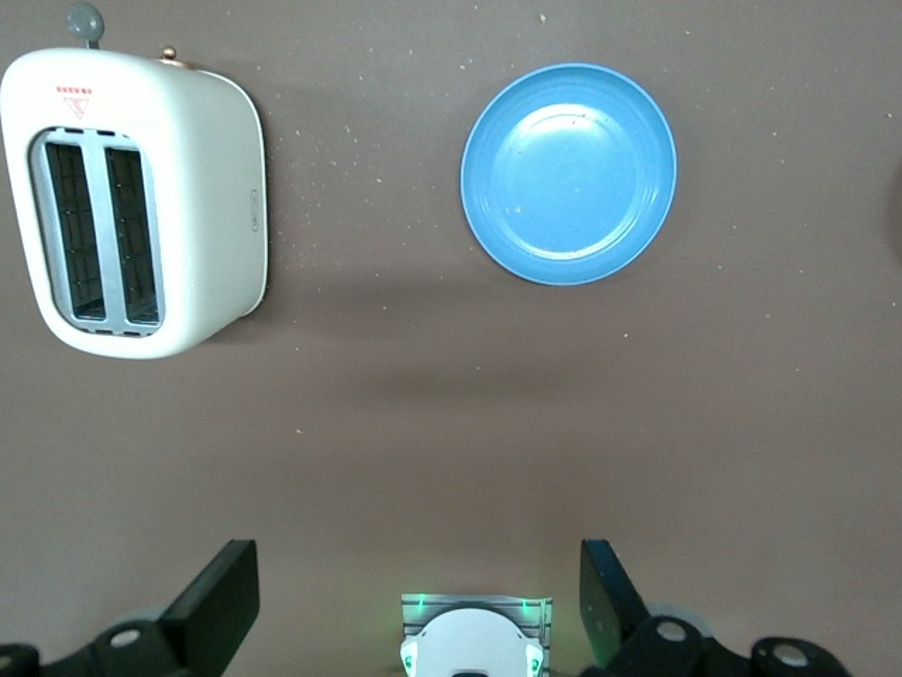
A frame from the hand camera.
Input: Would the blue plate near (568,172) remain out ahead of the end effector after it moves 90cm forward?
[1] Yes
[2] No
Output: 2
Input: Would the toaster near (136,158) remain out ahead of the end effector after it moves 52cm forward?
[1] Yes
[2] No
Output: 2
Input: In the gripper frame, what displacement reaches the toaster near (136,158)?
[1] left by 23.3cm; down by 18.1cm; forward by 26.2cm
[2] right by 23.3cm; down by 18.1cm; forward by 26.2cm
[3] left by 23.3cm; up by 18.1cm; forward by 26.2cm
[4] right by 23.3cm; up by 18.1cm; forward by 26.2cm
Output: 3
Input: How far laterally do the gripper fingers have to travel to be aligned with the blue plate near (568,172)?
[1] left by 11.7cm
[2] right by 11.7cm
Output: 2
